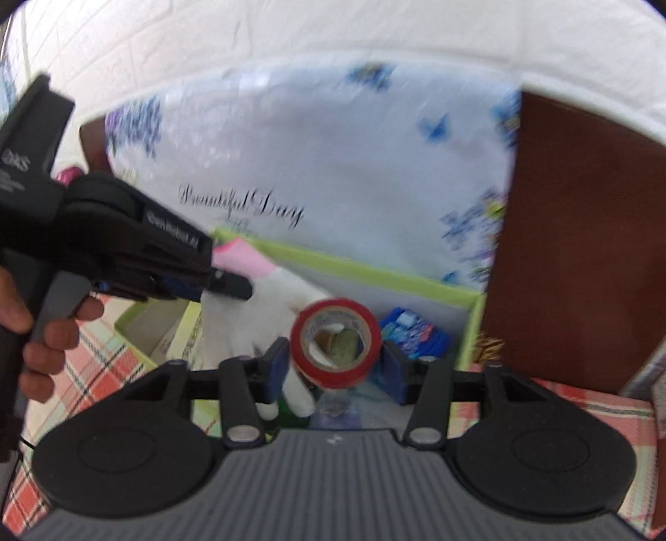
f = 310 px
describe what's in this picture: A black gripper faces a green-edged box holding a roll of red tape, a white glove and a blue packet, while a hand on the left holds another black gripper device over it.
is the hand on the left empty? no
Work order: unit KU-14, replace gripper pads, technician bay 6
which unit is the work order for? KU-14
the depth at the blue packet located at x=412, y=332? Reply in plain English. The depth of the blue packet located at x=412, y=332 is 23 cm.
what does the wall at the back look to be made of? white-painted brick or block
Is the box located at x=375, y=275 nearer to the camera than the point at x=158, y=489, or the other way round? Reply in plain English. Between the point at x=158, y=489 and the box located at x=375, y=275, the one closer to the camera is the point at x=158, y=489.
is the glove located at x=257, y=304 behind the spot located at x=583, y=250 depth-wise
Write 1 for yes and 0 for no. 1
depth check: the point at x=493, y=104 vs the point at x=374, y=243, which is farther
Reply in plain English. Looking at the point at x=493, y=104 and the point at x=374, y=243, the one further back is the point at x=374, y=243.
